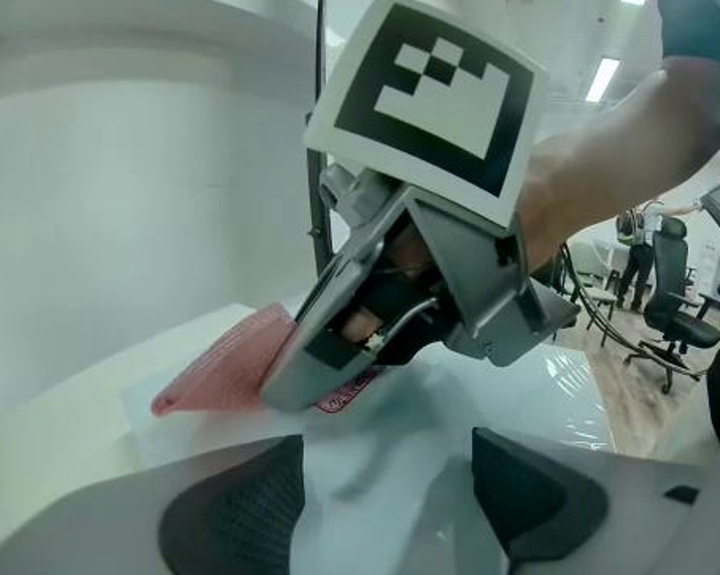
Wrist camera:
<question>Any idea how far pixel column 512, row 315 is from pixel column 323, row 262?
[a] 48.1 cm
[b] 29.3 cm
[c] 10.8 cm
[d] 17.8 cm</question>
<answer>[a]</answer>
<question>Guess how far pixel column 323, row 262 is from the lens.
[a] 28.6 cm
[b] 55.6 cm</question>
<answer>[b]</answer>
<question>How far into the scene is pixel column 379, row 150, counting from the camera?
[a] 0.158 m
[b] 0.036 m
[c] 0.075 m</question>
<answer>[c]</answer>
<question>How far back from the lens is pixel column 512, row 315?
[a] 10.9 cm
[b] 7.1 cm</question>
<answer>[a]</answer>
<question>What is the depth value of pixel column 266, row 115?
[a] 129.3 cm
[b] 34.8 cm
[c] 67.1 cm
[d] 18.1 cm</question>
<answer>[c]</answer>
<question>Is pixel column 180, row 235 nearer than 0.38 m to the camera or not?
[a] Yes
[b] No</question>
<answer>[b]</answer>
